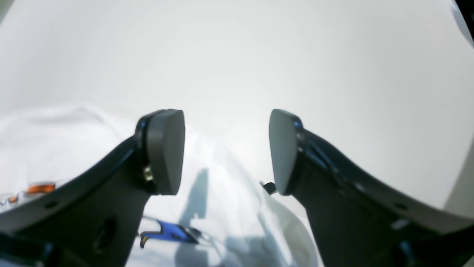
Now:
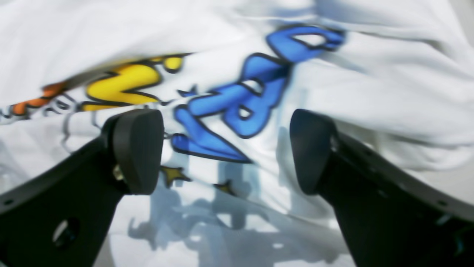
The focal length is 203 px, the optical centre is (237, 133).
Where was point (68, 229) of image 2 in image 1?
on the gripper
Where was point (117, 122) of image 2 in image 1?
on the gripper
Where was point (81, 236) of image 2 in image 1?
on the gripper
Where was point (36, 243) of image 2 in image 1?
on the gripper
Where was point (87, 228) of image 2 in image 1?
on the gripper
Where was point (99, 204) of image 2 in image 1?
on the gripper
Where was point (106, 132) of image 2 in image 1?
on the gripper
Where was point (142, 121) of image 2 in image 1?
on the gripper
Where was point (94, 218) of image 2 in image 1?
on the gripper
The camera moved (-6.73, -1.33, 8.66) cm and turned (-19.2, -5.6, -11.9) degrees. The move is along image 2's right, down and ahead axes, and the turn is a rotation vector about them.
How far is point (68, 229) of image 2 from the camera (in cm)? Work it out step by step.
Match in image 1: it moves with the camera, so can't triangulate
Depth ≈ 7.0 cm
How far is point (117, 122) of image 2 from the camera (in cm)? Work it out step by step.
Match in image 1: it moves with the camera, so can't triangulate
Depth ≈ 8.7 cm
